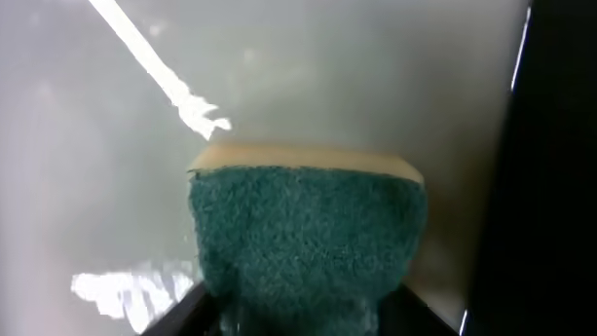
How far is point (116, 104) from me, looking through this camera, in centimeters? 9.4 cm
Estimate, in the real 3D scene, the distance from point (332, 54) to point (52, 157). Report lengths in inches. 3.6 in
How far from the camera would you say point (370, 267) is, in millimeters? 71 mm
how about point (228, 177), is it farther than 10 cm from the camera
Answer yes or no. no
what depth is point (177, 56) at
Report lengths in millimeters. 91 mm
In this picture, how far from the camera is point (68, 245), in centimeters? 10.3 cm
